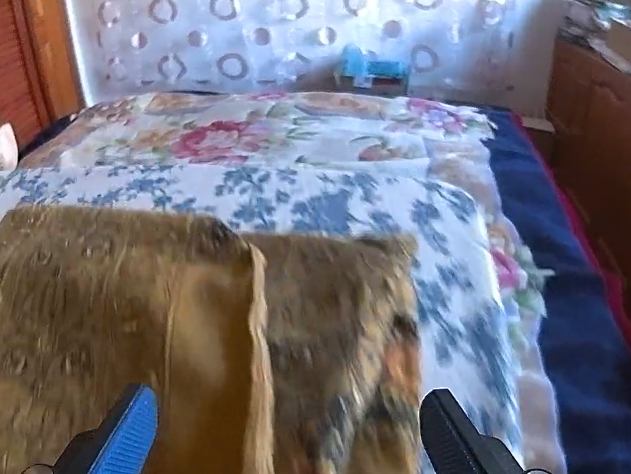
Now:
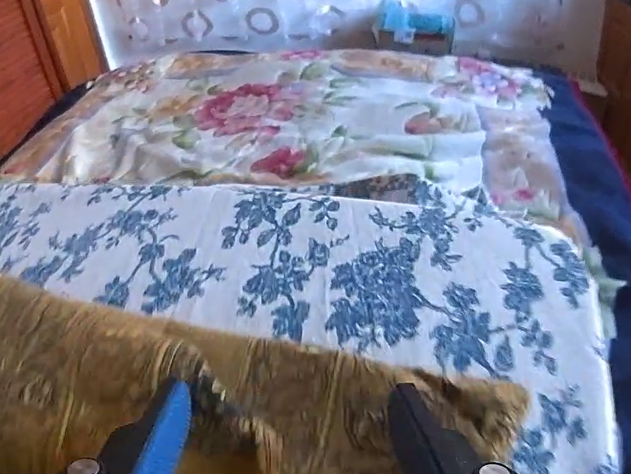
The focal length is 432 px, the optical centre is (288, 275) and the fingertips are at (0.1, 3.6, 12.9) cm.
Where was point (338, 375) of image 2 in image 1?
[295, 242]
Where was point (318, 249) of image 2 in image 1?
[282, 195]
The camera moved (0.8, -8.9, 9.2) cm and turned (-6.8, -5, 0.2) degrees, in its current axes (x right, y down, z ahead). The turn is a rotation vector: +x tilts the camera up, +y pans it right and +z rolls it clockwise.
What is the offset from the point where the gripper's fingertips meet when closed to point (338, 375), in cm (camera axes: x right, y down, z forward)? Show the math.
Same point in image 1: (295, 242)
Lens distortion: small
Corrected for the turn = (295, 242) rotated by (6.8, 5, -0.2) degrees = (333, 189)
Disparity in y = 189 − 375 = -186 px
Pixels from centre = 189 − 275 = -86 px
Depth = (focal length × move down − pixels from centre × move ahead) ÷ disparity = (432 × (-8.9) − (-86) × 9.2) ÷ (-186) = (-3844.8 − (-791.2)) ÷ (-186) = -3053.6 ÷ (-186) = 16.4 cm
Right of the camera = (x − centre x) × depth ÷ focal length = (338 − 288) × 16.4 ÷ 432 = 1.9 cm
Down from the camera = (y − centre y) × depth ÷ focal length = (375 − 275) × 16.4 ÷ 432 = 3.8 cm
Offset = (right, down, depth) − fingertips = (1.9, 3.8, 16.4) − (0.1, 3.6, 12.9) = (1.8, 0.2, 3.5) cm
If I closed now, would that point be between the fingertips? no
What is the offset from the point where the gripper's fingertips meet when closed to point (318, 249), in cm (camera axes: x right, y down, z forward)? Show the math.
Same point in image 1: (282, 195)
Lens distortion: small
Corrected for the turn = (282, 195) rotated by (6.8, 5, -0.2) degrees = (320, 140)
Disparity in y = 140 − 249 = -109 px
Pixels from centre = 140 − 275 = -135 px
Depth = (focal length × move down − pixels from centre × move ahead) ÷ disparity = (432 × (-8.9) − (-135) × 9.2) ÷ (-109) = (-3844.8 − (-1242)) ÷ (-109) = -2602.8 ÷ (-109) = 23.9 cm
Right of the camera = (x − centre x) × depth ÷ focal length = (318 − 288) × 23.9 ÷ 432 = 1.7 cm
Down from the camera = (y − centre y) × depth ÷ focal length = (249 − 275) × 23.9 ÷ 432 = -1.4 cm
Offset = (right, down, depth) − fingertips = (1.7, -1.4, 23.9) − (0.1, 3.6, 12.9) = (1.6, -5.0, 11.0) cm
If I closed now, would that point be between the fingertips? no
